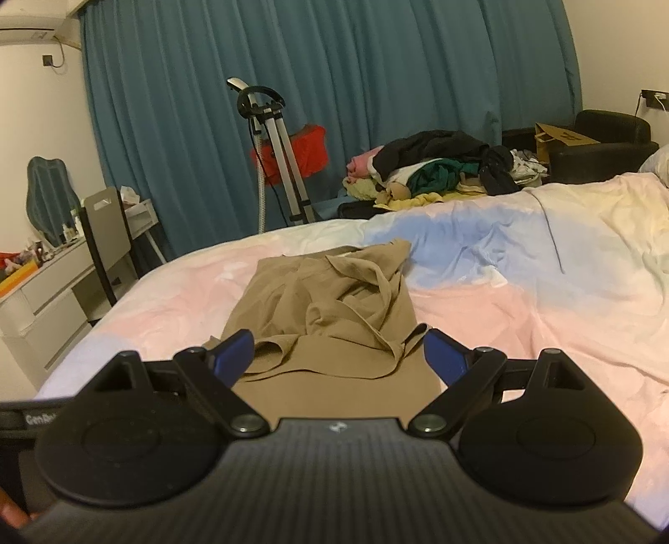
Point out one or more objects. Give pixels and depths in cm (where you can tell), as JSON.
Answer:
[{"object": "teal curtain", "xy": [376, 84], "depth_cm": 142.0}, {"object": "garment steamer stand", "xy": [285, 157], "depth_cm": 114.2}, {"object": "tan garment", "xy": [335, 310], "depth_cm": 36.1}, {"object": "pastel bedspread", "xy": [544, 301], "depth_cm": 32.9}, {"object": "black armchair", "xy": [602, 142]}]

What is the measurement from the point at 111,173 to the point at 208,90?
3.224 feet

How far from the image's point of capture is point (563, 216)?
18.05 inches

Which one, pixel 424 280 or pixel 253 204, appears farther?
pixel 253 204

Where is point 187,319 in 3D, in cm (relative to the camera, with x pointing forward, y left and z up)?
(47.9, 26.1, -9.6)

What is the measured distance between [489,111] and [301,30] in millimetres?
1092

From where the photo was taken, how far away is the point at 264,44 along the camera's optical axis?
1362mm

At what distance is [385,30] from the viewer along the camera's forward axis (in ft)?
4.19

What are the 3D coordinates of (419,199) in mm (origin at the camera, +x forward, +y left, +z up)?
(1173, -311, 249)

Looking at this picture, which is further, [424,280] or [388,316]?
[424,280]

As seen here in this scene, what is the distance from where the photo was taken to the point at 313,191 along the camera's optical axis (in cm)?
151.8

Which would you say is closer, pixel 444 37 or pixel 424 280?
pixel 424 280

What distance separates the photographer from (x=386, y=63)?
136.2cm

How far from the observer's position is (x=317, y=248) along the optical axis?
0.59m

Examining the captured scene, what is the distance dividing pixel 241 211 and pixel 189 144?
0.55 meters

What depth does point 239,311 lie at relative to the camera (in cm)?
41.6

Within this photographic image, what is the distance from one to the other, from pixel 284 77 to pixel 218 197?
2.644ft

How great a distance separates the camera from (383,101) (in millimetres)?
1456
